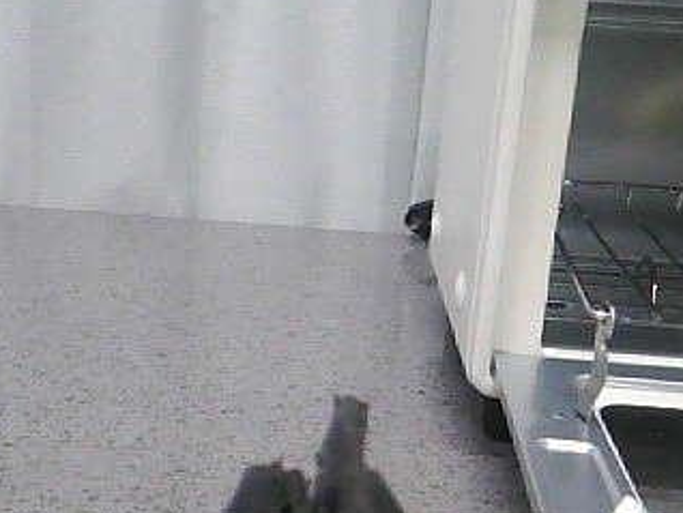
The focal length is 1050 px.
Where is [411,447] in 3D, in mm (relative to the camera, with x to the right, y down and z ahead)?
(28, 76, 416)

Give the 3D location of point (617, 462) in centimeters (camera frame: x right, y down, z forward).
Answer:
(8.7, 6.5, 33.0)

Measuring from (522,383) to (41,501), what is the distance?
17.3 cm

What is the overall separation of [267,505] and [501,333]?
30.3 cm

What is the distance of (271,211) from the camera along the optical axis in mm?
784

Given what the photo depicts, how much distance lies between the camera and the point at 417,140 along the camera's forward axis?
77.1cm

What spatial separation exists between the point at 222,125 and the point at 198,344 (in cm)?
28.3

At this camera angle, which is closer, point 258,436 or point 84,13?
point 258,436

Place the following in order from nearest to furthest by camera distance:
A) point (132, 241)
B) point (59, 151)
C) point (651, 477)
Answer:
point (651, 477), point (132, 241), point (59, 151)

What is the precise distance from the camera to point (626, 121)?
60.9 centimetres

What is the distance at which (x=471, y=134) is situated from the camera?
1.495ft

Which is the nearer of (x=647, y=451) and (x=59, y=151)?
(x=647, y=451)

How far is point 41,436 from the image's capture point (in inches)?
15.79

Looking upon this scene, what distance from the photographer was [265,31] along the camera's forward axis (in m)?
0.747

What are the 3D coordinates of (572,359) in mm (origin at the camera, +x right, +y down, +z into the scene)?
(89, 40, 406)

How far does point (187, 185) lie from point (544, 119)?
0.438 metres

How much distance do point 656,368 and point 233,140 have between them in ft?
1.432

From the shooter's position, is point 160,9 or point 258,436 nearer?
point 258,436

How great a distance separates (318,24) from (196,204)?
0.519 feet

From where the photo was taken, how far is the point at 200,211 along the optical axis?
78.3cm

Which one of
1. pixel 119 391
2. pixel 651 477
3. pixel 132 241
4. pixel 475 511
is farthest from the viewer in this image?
pixel 132 241

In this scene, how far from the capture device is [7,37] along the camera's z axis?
744 mm

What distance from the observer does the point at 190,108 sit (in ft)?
2.498
